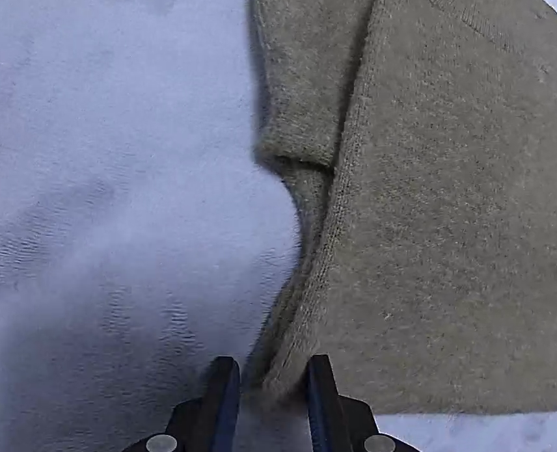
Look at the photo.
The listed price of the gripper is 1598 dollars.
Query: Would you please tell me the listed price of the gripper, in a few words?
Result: 1598 dollars
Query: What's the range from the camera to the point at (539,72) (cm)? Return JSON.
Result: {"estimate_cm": 20.7}
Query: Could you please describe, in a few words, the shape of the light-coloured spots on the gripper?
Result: Small and round
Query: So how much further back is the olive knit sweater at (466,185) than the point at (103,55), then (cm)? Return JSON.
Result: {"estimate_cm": 3.4}
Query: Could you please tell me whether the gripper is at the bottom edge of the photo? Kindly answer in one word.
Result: Yes
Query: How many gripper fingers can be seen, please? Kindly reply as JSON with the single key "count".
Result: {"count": 2}
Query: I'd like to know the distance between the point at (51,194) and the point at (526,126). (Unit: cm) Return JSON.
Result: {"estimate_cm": 22.5}
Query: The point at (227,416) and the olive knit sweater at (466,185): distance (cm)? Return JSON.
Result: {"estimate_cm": 13.6}
